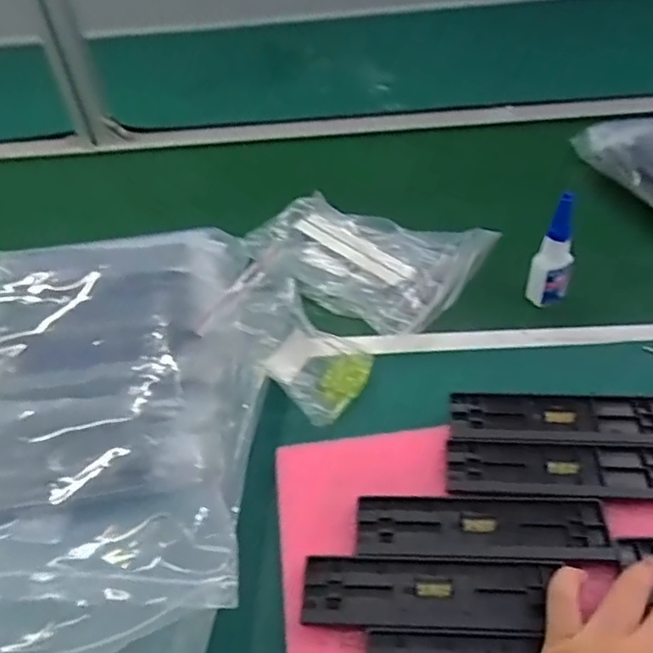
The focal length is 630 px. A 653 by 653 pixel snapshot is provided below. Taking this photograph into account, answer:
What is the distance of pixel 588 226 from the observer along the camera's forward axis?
657 millimetres

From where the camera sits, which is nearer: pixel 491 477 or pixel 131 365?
pixel 491 477

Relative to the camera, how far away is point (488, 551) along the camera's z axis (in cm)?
39.8

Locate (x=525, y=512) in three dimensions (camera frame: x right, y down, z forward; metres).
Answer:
(0.131, 0.122, 0.413)

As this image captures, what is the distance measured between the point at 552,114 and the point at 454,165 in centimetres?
14.2

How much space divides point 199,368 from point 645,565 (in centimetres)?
33.3

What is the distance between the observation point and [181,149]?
34.05 inches

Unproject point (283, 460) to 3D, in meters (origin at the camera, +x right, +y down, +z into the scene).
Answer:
(-0.031, 0.098, 0.461)

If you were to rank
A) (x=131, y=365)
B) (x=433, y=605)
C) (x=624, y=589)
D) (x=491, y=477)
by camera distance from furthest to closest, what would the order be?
(x=131, y=365)
(x=491, y=477)
(x=433, y=605)
(x=624, y=589)

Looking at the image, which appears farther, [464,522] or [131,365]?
[131,365]

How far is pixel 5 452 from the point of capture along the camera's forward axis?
0.475 metres

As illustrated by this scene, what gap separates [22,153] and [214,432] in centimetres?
64.8

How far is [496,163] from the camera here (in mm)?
832

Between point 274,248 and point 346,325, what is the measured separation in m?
0.110

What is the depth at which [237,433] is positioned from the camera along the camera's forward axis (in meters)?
0.476

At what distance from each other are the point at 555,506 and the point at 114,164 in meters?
0.735

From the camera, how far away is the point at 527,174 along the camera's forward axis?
82.8cm

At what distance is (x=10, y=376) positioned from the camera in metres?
0.507

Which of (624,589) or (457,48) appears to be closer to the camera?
(624,589)

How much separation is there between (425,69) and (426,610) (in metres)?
0.668

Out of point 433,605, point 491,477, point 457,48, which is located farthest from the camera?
point 457,48

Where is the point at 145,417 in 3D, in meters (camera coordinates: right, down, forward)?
(-0.137, 0.069, 0.476)

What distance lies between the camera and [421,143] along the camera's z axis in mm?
841
